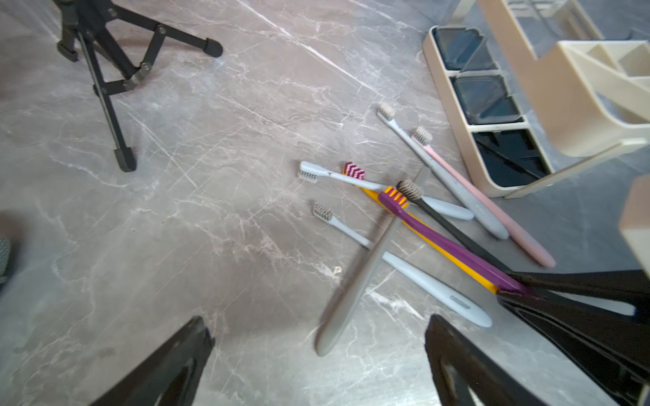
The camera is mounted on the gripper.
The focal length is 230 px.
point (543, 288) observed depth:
15.6 cm
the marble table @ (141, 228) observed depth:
20.9 cm
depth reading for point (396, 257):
21.3 cm
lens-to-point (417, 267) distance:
21.7 cm
